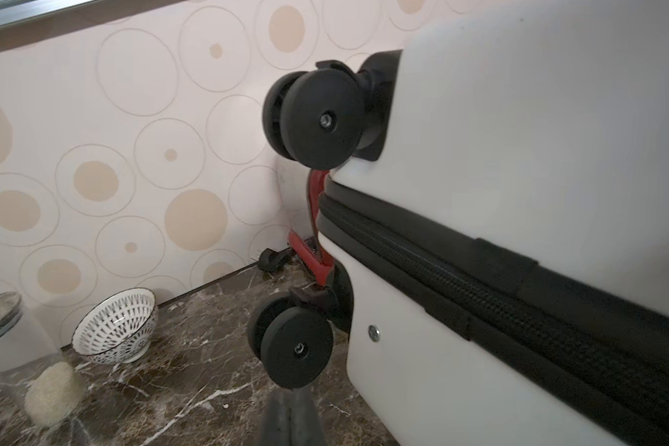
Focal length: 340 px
> How much is the width of the black wheel at (x=298, y=338) in inches? Use a full sentence.
A gripper closing on the black wheel at (x=298, y=338) needs an opening of about 2.1 in.
